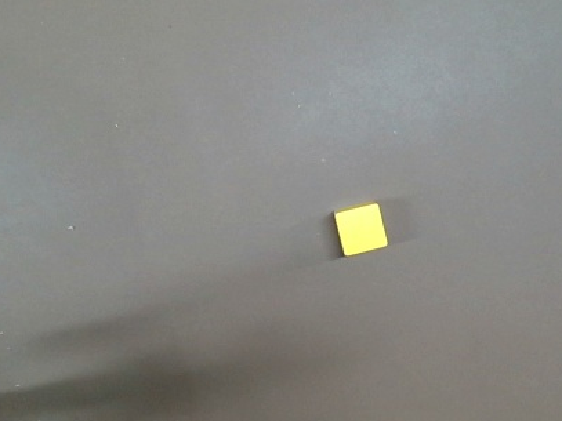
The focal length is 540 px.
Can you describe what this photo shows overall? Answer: A small yellow block with a square top sits alone on a plain grey surface. Soft shadows fall across the lower left, and a few tiny pale specks are scattered about.
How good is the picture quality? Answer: Slightly soft and grainy, with dull lighting
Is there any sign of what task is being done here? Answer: Not clearly; possibly picking up a block
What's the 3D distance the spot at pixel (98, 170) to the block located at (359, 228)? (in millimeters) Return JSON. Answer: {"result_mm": 319}
